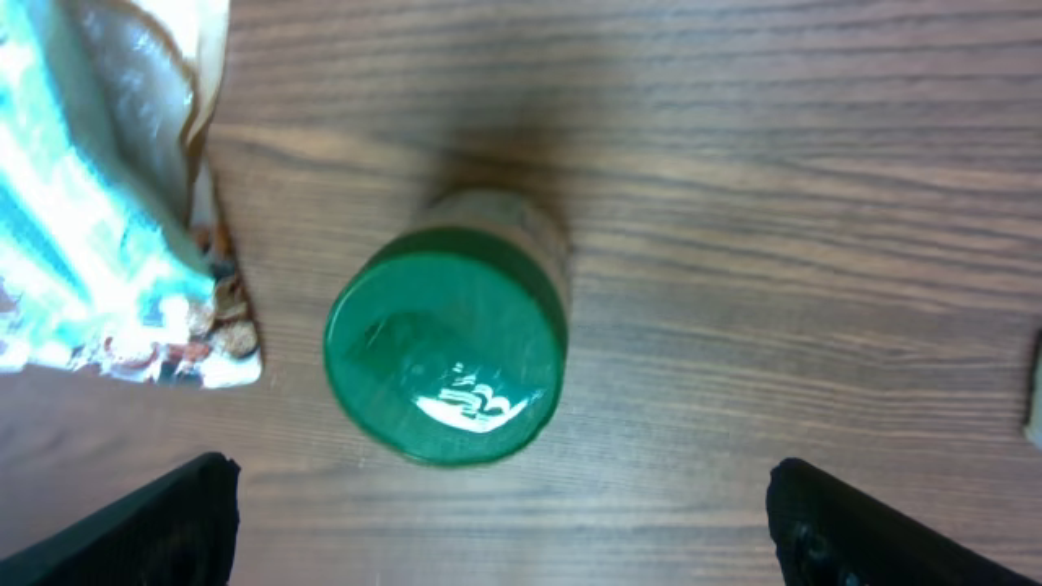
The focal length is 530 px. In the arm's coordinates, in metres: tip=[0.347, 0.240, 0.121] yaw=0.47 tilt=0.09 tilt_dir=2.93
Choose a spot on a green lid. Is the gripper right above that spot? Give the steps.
Green lid: pixel (446, 345)
Spot straight below the gripper: (528, 364)
Gap right in the image ≈ -0.021 m
Gap up in the image ≈ 0.004 m
Image right, in the arm's axes = (cos(yaw), sin(yaw)) = (cos(0.47), sin(0.47)) = (0.892, 0.453)
Image up, in the arm's axes = (-sin(yaw), cos(yaw)) = (-0.453, 0.892)
Move = gap right × image right + gap up × image up = -0.021 × (0.892, 0.453) + 0.004 × (-0.453, 0.892) = (-0.021, -0.006) m
Goal = tip + move = (0.347, 0.240) + (-0.021, -0.006) = (0.326, 0.234) m
Length of the move = √((-0.021)² + (-0.006)²) = 0.022 m
Lined up (within 0.02 m)? 0.022 ≥ 0.02, so no
